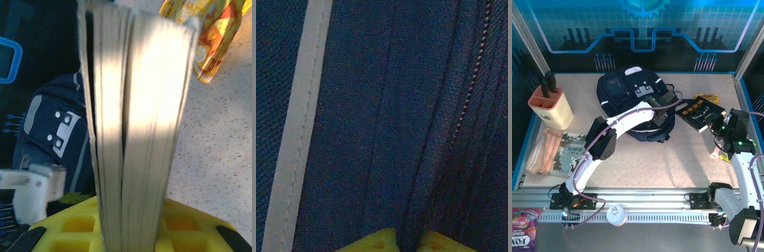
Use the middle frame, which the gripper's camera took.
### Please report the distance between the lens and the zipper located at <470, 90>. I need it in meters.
Around 0.086 meters.

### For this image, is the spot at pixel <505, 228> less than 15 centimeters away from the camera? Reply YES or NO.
YES.

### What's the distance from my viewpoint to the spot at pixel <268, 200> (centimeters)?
Around 10.5 centimeters.

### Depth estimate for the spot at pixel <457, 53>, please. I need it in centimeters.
Around 8.2 centimeters.

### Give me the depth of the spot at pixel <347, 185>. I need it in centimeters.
Around 10.5 centimeters.

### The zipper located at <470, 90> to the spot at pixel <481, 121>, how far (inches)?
Around 0.4 inches.

